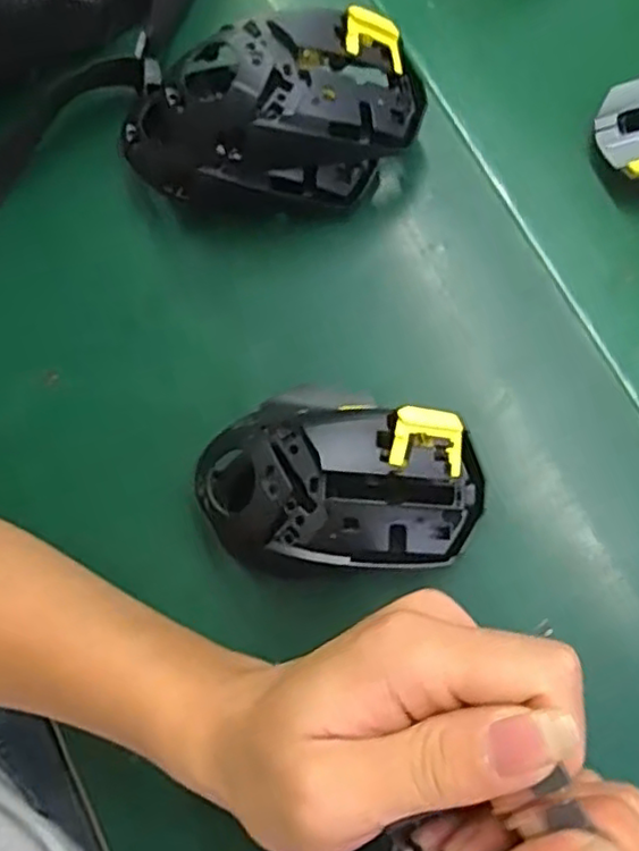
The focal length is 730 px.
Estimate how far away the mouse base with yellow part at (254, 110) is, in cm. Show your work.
Opposite edges: (129, 112), (424, 112)
True size ≈ 14.0 cm
Size in pixels = 424 − 129 = 295 px
Depth = focal length × true size / size in pixels = 730 × 14.0 / 295 = 34.6 cm
